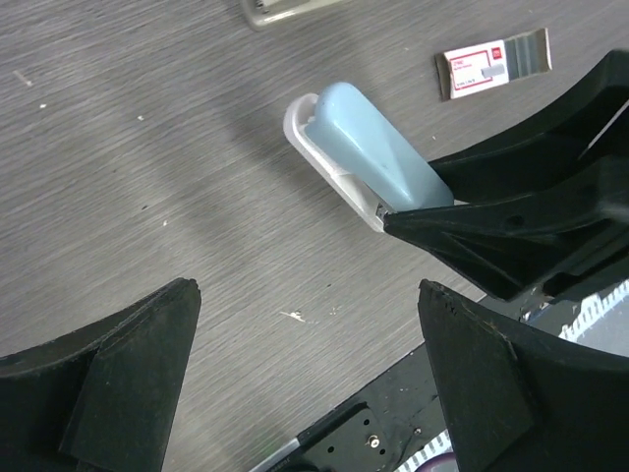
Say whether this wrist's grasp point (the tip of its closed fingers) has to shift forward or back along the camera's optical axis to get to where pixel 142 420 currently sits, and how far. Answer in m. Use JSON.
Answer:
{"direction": "back", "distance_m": 0.050}

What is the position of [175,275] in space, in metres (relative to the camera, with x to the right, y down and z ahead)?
(-0.102, 0.028, 0.282)

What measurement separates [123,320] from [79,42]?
0.735ft

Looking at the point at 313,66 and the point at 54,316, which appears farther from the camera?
the point at 313,66

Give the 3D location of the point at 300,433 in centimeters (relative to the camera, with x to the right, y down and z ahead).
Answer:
(-1.3, 17.3, 34.0)

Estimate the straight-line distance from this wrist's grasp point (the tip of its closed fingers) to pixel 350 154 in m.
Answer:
0.07

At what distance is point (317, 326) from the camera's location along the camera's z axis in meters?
0.33

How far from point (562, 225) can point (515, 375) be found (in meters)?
0.09

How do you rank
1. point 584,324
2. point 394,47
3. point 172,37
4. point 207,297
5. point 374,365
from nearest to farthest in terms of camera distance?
point 172,37, point 207,297, point 394,47, point 374,365, point 584,324

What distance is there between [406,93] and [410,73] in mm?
17

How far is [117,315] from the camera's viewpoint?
0.336 feet

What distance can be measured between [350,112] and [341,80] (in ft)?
0.46

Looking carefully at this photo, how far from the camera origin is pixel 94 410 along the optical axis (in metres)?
0.08

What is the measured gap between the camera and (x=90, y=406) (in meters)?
0.08

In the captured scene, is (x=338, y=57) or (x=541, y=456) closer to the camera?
(x=541, y=456)

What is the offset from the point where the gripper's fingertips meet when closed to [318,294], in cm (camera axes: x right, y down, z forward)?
(0.6, 2.9, 17.7)

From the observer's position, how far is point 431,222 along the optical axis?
0.654ft

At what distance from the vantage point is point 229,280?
297 millimetres

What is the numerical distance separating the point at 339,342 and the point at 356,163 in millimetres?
195

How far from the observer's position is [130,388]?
0.09m

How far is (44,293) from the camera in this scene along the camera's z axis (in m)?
0.25

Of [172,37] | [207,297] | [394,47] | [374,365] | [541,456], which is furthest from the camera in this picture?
[374,365]

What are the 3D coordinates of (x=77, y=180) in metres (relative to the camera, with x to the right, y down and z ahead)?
(-0.156, -0.038, 0.250)

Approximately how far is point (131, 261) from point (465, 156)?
22.7 centimetres

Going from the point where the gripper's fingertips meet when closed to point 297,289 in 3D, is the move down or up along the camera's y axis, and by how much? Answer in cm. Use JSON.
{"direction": "down", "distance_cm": 2.4}

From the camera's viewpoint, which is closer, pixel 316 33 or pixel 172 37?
pixel 172 37

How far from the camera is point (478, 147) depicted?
0.675 ft
